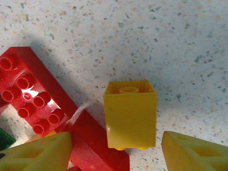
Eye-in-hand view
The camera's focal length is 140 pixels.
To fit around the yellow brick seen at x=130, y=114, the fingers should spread 0.032 m.
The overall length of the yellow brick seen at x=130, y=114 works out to 0.048 m.
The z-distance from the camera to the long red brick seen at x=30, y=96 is 0.100 m.
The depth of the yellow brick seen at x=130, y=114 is 0.088 m.
